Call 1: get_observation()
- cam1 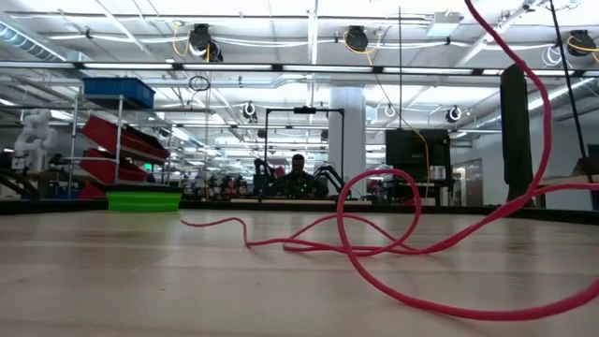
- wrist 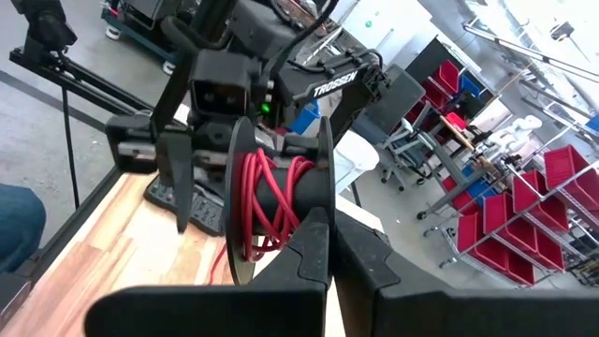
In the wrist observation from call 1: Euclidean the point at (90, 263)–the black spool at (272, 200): 16.6 in
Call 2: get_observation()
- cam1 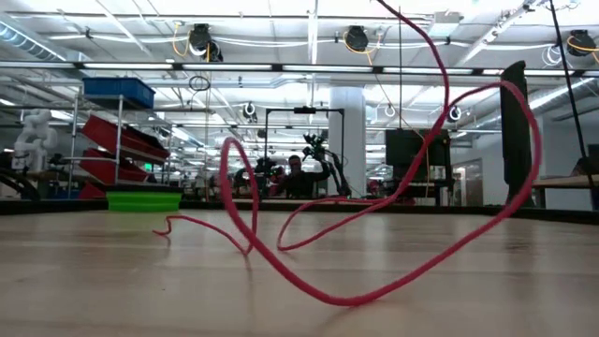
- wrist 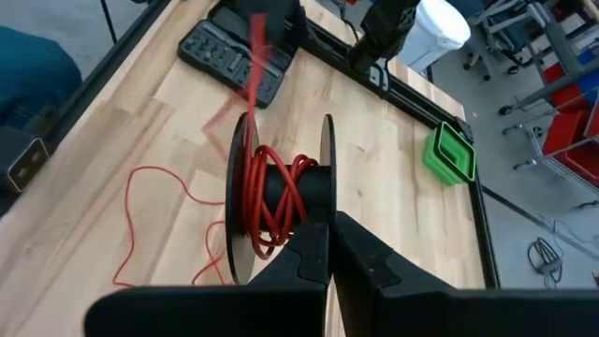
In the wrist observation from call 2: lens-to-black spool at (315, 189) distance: 4.6 in
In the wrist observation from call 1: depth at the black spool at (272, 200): 4.8 in
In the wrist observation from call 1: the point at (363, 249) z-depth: 2.9 in
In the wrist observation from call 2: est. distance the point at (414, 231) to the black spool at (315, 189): 19.2 in
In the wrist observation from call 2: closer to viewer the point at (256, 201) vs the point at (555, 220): The point at (256, 201)
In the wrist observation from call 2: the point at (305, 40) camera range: 23.5 in
